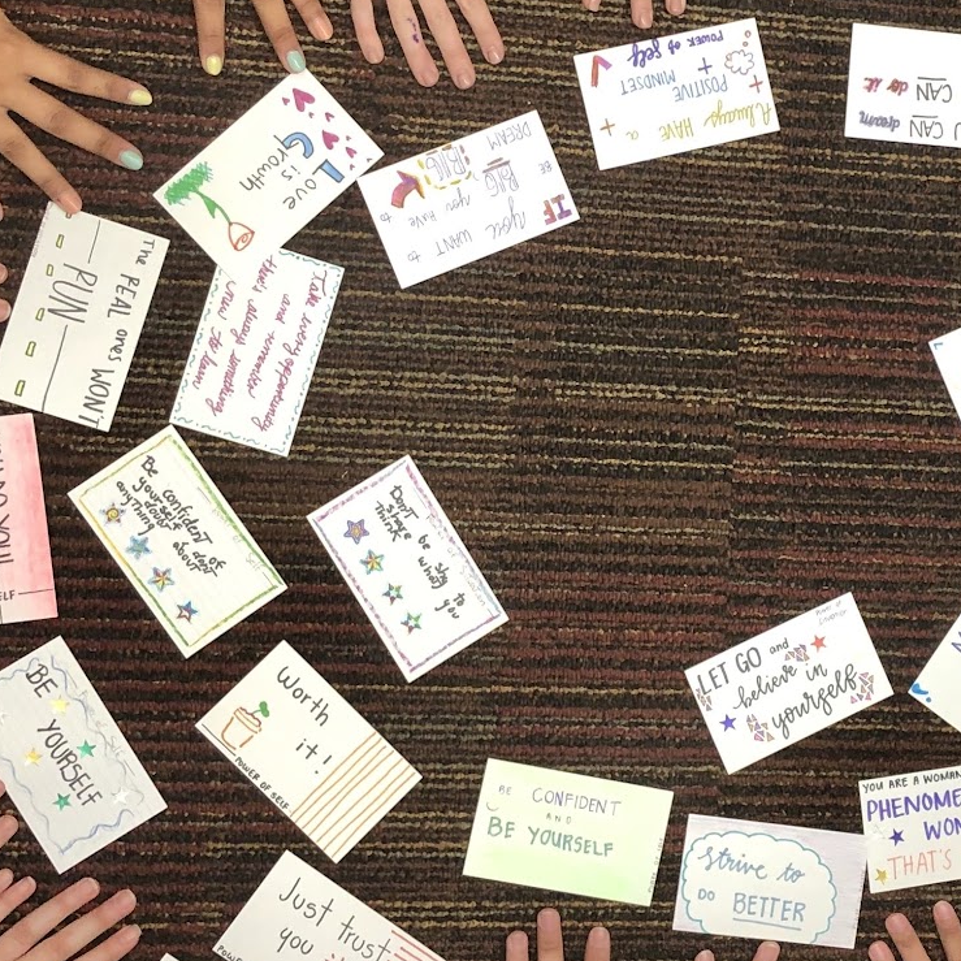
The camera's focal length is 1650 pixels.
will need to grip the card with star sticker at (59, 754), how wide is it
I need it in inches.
The card with star sticker at (59, 754) is approximately 3.1 inches in width.

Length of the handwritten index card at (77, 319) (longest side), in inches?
Judging from the image, the handwritten index card at (77, 319) is about 4.8 inches long.

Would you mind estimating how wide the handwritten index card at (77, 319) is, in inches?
The physical width of the handwritten index card at (77, 319) comes out to 3.0 inches.

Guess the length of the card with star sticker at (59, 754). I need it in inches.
In the real world, the longest dimension of the card with star sticker at (59, 754) is about 4.9 inches.

